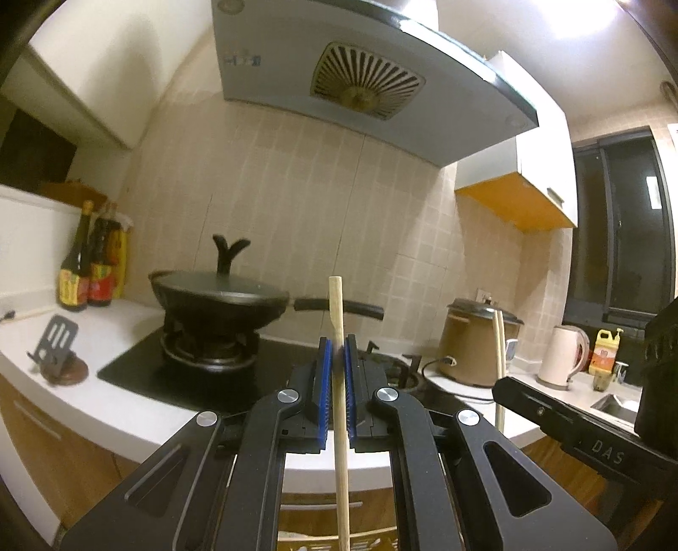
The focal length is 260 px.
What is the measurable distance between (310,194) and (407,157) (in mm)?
414

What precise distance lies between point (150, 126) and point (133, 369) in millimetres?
838

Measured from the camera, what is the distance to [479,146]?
2.328ft

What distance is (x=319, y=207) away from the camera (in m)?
0.828

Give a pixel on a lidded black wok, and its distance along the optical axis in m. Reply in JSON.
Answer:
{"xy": [220, 297], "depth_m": 0.387}

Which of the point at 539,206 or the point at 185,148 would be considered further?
the point at 539,206

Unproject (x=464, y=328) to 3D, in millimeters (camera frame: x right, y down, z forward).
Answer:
(370, 139, 699)

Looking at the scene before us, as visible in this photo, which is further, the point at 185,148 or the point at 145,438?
the point at 185,148

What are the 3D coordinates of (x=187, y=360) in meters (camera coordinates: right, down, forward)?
(-0.283, 0.148, 0.416)

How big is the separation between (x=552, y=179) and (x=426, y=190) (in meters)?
0.552

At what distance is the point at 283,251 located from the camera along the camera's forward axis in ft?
2.645

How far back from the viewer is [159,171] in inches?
26.15

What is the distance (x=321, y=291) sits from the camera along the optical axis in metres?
0.849

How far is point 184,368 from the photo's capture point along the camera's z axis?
0.392 meters

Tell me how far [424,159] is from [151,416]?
1.117 m

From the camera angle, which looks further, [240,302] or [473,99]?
[473,99]

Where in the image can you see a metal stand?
(55,348)

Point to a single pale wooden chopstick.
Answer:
(336, 305)

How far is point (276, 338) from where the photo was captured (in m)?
0.789

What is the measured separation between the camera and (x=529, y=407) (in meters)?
0.108
